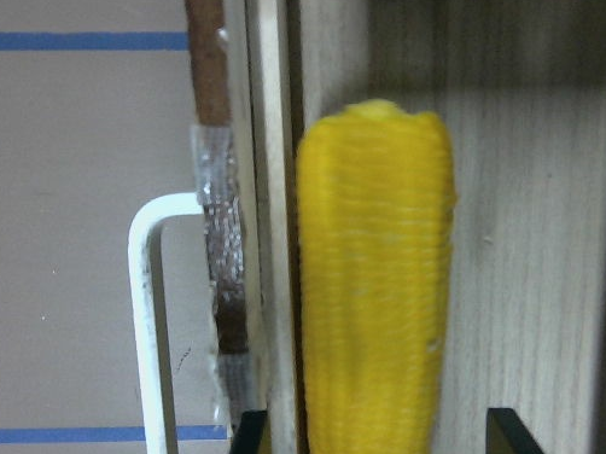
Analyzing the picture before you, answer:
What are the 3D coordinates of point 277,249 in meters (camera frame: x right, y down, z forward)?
(-0.008, 0.007, 0.177)

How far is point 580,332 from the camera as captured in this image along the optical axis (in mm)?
219

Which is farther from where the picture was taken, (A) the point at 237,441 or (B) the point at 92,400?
(B) the point at 92,400

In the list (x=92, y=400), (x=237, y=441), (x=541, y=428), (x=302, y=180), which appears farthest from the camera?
(x=92, y=400)

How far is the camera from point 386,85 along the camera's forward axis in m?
0.205

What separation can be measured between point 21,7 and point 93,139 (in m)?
0.079

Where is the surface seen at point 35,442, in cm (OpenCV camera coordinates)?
(-16.9, 13.6, 36.0)

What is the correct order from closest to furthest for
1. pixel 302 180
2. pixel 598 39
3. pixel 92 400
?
pixel 302 180, pixel 598 39, pixel 92 400

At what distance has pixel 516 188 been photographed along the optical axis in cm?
21.0

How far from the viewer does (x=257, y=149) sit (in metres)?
0.172

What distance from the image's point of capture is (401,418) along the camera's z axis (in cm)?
18.3

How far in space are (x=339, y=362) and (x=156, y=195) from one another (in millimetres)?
195

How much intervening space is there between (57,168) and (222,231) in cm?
22.6

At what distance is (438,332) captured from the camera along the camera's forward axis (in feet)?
0.596

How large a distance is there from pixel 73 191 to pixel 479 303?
24.0cm

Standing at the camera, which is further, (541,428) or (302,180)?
(541,428)

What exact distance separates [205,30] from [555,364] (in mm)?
184

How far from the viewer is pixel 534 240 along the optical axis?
0.214m

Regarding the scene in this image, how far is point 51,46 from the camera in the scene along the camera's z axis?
0.321m

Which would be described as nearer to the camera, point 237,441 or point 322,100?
point 237,441

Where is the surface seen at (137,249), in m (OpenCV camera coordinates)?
(-0.054, 0.007, 0.187)

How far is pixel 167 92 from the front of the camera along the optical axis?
325mm

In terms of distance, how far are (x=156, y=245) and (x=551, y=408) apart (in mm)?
170
